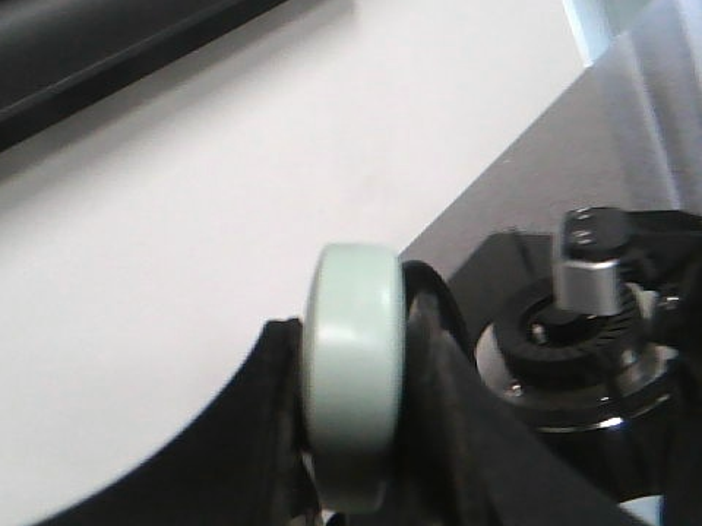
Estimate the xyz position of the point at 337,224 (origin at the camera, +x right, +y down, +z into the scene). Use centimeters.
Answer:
(-1.5, -4.1, 74.7)

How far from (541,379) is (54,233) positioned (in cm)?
37.7

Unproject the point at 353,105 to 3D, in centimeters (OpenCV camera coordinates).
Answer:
(0.2, -16.7, 75.1)

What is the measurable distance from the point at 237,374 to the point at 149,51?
0.47m

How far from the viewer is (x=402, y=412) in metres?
0.11

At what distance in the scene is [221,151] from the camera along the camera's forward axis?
645mm

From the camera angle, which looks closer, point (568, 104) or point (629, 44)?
point (568, 104)

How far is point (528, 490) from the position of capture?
7.4 cm

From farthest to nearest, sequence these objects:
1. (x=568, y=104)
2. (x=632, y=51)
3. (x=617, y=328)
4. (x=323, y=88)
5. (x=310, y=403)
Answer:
(x=632, y=51), (x=568, y=104), (x=323, y=88), (x=617, y=328), (x=310, y=403)

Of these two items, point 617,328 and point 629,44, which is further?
point 629,44

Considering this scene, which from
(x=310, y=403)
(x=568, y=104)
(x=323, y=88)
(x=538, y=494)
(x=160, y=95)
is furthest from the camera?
(x=568, y=104)

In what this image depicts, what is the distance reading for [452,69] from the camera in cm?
85.9

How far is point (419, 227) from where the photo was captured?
837 mm

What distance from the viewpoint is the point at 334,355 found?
0.337 ft

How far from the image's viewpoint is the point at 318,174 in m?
0.72

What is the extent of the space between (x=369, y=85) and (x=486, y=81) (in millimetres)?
212

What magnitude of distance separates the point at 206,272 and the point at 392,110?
11.47 inches

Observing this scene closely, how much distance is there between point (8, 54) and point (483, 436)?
0.48 metres

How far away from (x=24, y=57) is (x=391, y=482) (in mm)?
459

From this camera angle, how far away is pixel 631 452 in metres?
0.45

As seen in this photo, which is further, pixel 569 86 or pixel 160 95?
pixel 569 86

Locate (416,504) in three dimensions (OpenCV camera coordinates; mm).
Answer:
(9, 33, 102)

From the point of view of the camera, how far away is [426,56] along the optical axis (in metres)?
0.82
